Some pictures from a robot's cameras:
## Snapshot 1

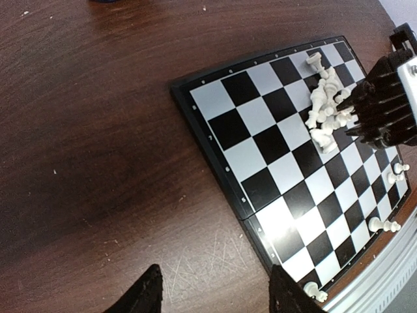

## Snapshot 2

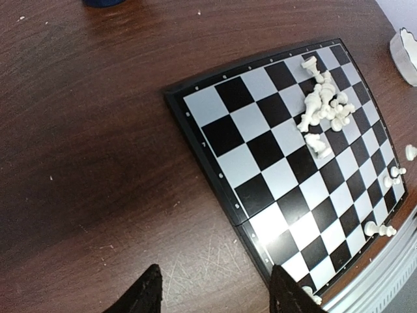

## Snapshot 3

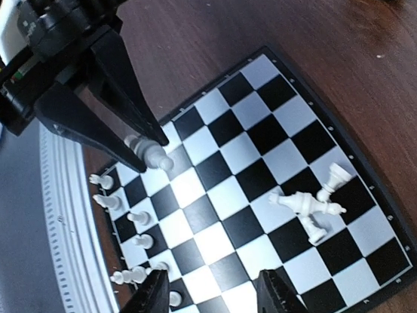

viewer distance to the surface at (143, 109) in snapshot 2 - 203 millimeters
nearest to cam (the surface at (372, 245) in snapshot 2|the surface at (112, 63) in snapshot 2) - The surface at (112, 63) in snapshot 2
